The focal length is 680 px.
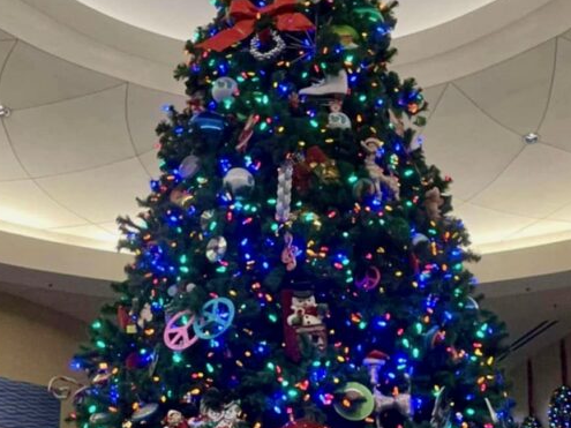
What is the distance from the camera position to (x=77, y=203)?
8.45 meters

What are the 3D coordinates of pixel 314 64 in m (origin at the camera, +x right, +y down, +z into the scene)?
(0.11, -0.56, 2.74)

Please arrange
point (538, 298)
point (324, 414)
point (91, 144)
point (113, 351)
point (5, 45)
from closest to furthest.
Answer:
point (324, 414)
point (113, 351)
point (5, 45)
point (91, 144)
point (538, 298)

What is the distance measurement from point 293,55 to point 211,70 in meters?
0.34

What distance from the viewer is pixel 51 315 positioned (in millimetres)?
9922

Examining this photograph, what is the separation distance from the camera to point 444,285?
2469 millimetres

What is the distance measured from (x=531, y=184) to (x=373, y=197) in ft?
20.6

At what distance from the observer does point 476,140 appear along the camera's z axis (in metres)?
7.73

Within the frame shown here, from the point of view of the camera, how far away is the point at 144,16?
6926 millimetres

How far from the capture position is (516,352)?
1296 cm

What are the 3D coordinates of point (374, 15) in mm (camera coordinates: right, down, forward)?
(365, -789, 2949)

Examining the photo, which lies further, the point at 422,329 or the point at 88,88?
the point at 88,88

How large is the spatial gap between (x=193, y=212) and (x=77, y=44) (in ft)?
15.2

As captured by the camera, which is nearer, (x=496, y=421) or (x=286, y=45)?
(x=496, y=421)

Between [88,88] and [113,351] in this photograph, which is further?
[88,88]

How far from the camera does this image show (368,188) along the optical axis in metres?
2.50

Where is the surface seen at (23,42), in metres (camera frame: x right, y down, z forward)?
(-2.35, -1.49, 6.45)

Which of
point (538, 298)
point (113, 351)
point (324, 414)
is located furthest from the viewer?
point (538, 298)

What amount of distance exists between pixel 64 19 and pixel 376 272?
495 centimetres

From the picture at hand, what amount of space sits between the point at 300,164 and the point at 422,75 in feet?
15.6

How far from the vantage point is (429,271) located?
8.14ft

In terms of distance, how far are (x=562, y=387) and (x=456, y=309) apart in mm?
10066

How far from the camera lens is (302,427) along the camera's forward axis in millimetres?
1978
